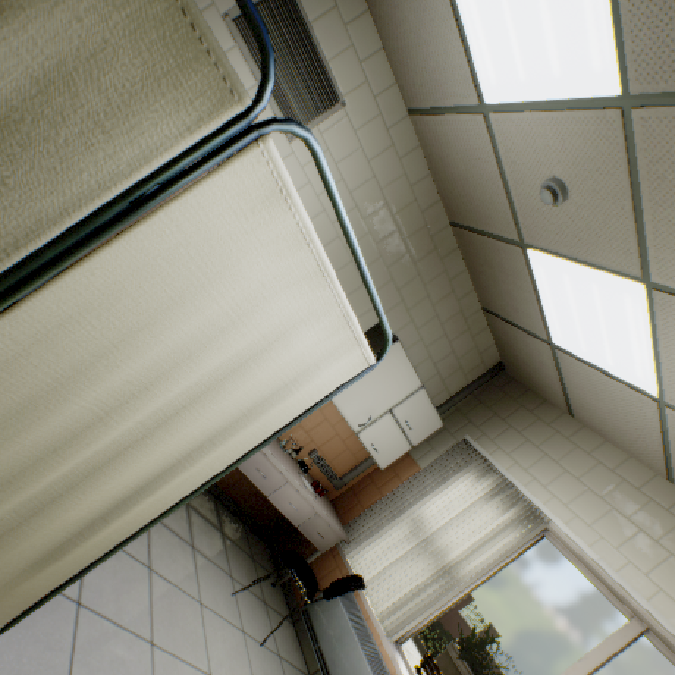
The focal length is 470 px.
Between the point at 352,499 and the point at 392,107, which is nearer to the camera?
the point at 392,107

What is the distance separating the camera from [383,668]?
3.53 metres

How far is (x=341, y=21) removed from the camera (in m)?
3.45

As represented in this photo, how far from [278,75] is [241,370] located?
2.86 m

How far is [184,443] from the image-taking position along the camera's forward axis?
4.52 feet

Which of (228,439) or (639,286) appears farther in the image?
(639,286)

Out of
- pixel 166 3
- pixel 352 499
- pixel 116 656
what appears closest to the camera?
pixel 166 3

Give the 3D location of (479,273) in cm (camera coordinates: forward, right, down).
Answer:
(441, 131, -58)

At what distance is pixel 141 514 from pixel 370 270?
314 cm

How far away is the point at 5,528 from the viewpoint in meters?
1.21

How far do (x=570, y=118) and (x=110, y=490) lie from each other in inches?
104

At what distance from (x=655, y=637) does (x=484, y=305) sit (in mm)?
2961

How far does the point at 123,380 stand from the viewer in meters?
1.12

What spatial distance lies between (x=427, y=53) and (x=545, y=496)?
357cm

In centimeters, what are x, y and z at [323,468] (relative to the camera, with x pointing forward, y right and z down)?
(486, -15, 139)

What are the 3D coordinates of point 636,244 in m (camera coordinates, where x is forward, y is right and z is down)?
(2.54, 1.59, -0.49)

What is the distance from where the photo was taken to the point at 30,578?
1388mm

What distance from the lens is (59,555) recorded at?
1382 millimetres

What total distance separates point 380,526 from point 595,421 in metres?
2.19

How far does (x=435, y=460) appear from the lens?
15.6 ft

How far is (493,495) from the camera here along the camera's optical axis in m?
4.19

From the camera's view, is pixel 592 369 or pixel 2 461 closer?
pixel 2 461

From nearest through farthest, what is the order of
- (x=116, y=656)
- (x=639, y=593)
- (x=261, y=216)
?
(x=261, y=216)
(x=116, y=656)
(x=639, y=593)
